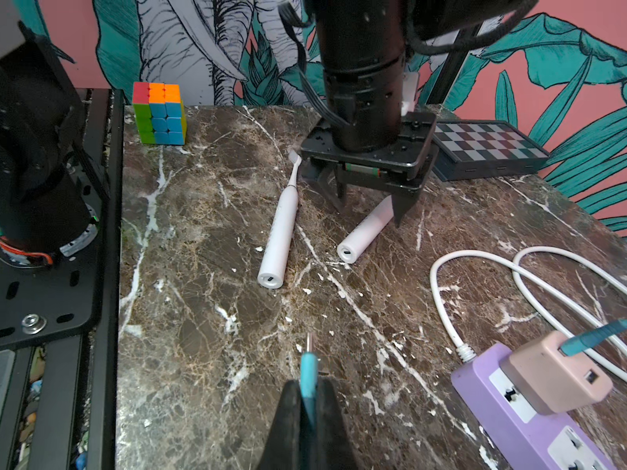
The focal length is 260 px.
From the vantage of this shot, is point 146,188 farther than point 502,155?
No

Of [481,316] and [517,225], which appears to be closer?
[481,316]

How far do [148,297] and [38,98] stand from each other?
15.2 cm

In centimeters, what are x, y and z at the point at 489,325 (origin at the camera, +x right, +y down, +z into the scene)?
(18.6, 8.9, 28.3)

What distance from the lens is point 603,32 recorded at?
0.460 metres

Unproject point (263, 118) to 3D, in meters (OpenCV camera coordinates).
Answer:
(-0.089, -0.192, 0.471)

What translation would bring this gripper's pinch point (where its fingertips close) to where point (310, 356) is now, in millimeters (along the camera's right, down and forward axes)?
(2, -11, 2)

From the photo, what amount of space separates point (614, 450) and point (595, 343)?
14.4 centimetres

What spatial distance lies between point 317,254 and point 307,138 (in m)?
0.117

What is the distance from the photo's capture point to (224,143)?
0.399 meters

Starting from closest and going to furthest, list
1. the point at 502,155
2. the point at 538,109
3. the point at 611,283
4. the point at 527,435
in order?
the point at 527,435 → the point at 611,283 → the point at 502,155 → the point at 538,109

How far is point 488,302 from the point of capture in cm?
30.3

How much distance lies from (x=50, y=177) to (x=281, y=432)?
248 millimetres

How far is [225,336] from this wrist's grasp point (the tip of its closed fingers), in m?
0.148

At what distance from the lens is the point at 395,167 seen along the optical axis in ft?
0.658

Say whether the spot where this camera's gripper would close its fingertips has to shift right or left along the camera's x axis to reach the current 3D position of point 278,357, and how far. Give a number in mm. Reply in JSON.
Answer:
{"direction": "left", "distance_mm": 27}

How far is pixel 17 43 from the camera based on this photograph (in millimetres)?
156

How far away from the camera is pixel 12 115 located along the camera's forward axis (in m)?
0.148

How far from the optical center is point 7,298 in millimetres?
194

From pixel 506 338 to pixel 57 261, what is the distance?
0.432 m

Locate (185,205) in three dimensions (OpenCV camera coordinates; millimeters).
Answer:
(-150, -32, 305)

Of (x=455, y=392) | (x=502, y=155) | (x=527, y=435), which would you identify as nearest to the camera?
(x=527, y=435)

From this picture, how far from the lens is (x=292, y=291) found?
0.260m

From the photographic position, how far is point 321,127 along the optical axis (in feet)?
0.808

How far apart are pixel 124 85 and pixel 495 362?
61.5 centimetres

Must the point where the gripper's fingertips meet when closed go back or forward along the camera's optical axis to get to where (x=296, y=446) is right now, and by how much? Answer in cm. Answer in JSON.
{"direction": "back", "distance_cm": 3.0}
